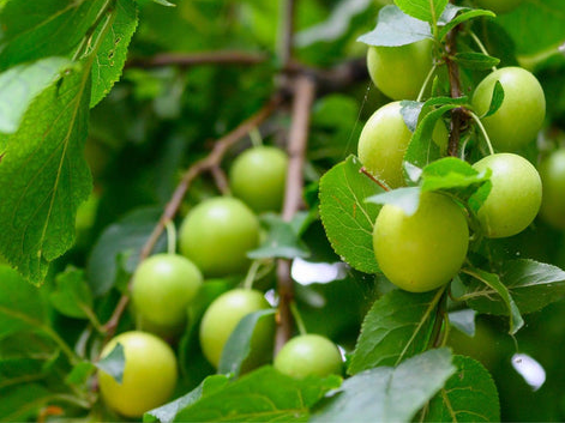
Of the brown branch seen at <294, 198> and the yellow-green plum seen at <421, 242>, the shallower in depth is the yellow-green plum.
Seen from the camera, the spot at <58, 112> lies at a depth of 365 millimeters.
The real-world distance between the spot at <50, 47> and the yellow-green plum seen at <421, 242> is approximately 123 millimeters.
The spot at <50, 47> has a depth from the camera of 360 millimeters.
The spot at <317, 257> lies at a distance from the brown branch seen at <294, 198> of about 44 millimeters.
